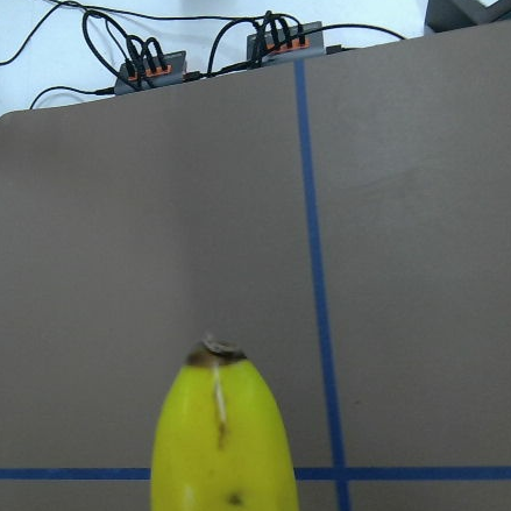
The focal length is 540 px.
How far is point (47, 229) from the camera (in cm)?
58.8
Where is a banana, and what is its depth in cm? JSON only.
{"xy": [221, 469], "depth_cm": 13.0}
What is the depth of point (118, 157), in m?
0.584
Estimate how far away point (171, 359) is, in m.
0.510
